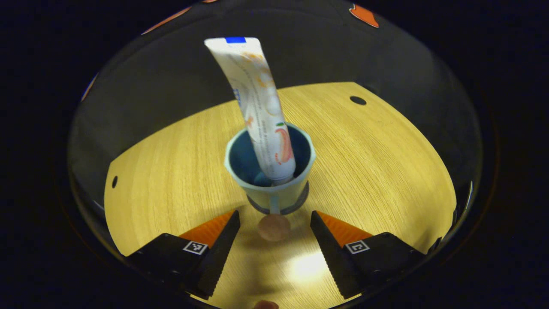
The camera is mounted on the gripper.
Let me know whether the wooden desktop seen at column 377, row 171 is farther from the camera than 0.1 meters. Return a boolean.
True
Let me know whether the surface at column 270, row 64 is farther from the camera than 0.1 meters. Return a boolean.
True
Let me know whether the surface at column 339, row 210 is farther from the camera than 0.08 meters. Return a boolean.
True
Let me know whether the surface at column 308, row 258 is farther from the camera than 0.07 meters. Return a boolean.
True
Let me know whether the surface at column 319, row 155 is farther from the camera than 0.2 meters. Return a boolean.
True
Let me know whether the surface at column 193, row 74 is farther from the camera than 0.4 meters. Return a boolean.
False
